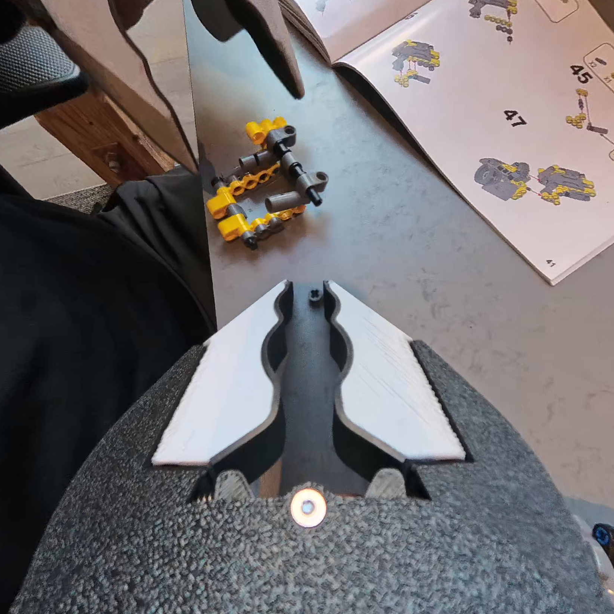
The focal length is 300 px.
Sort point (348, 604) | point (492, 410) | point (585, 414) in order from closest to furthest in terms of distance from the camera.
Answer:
point (348, 604), point (492, 410), point (585, 414)

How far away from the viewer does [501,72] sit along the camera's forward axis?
0.556 feet

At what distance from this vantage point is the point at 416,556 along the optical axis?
4.5 centimetres

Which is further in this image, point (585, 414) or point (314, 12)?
point (314, 12)

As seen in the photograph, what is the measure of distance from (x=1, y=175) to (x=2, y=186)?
0.01 meters

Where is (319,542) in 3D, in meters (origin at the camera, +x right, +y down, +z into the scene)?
(0.002, 0.038, 0.047)

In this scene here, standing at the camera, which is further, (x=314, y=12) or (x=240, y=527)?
(x=314, y=12)

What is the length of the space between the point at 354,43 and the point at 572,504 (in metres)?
0.27

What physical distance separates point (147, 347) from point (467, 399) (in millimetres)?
184

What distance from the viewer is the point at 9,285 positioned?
0.485ft

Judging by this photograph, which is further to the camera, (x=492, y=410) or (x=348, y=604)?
(x=492, y=410)

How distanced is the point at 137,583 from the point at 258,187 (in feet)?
0.57

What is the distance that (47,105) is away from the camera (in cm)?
27.7

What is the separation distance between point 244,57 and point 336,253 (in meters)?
0.16

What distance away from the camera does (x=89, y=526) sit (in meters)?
0.05

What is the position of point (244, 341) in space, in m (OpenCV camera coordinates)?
(-0.020, 0.011, 0.096)

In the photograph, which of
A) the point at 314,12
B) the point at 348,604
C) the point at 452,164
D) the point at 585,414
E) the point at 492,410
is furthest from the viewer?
the point at 314,12

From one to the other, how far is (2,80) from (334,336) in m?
0.36

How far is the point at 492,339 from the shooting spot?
0.464 feet

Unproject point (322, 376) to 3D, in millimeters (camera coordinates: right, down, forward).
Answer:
(8, 34, 146)

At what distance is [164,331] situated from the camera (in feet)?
0.70

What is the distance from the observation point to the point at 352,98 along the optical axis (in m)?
0.19

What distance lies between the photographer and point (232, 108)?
19.7 centimetres
